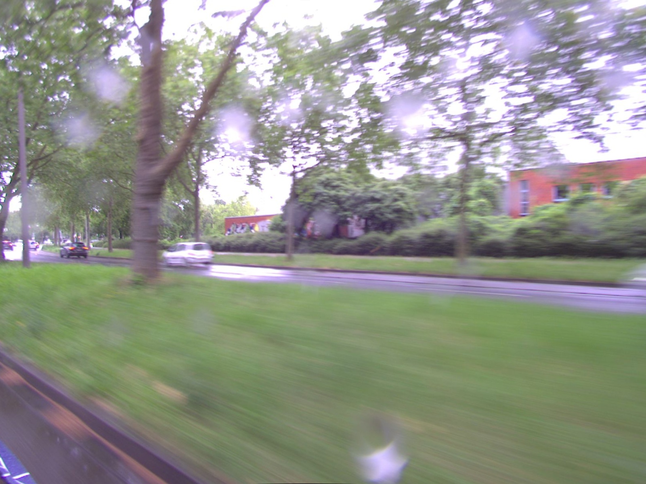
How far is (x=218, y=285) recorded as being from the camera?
791 cm

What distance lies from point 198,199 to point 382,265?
59.9 feet

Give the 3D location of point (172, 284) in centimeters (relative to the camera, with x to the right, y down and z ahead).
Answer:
(-304, 83, 800)

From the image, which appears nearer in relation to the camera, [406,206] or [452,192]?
[406,206]

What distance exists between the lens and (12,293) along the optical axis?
7.79 meters

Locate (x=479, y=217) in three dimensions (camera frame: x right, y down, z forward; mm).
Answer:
(9303, -1426, 24382)

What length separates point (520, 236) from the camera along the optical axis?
21974mm

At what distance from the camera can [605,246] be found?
19.3 meters

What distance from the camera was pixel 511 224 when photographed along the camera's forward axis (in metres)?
25.4

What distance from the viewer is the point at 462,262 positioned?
1747cm

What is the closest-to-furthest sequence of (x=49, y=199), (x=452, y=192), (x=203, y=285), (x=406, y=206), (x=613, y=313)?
(x=613, y=313)
(x=203, y=285)
(x=406, y=206)
(x=452, y=192)
(x=49, y=199)

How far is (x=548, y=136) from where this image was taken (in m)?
17.8

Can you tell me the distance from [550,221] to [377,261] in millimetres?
10009

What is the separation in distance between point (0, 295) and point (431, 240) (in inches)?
849

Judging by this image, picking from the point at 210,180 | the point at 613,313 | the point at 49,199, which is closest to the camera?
the point at 613,313

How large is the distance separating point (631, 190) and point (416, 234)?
12.3m

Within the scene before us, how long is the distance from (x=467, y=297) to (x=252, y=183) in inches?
1227

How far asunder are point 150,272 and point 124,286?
1.15 metres

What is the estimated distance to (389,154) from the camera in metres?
24.8

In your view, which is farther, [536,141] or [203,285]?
[536,141]

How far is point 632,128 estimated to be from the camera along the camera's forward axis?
54.7ft

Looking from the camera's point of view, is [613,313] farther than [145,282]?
No

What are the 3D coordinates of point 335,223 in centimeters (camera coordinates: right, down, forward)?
(112, -166, 3672)
